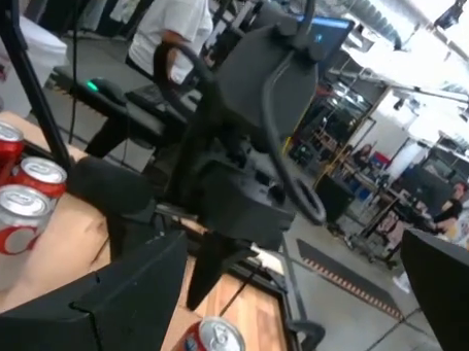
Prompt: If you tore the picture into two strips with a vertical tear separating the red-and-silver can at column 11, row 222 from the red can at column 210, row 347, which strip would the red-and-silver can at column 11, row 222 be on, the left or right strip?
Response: left

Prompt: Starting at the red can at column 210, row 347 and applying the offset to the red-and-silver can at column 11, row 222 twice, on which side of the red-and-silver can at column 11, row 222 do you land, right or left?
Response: left

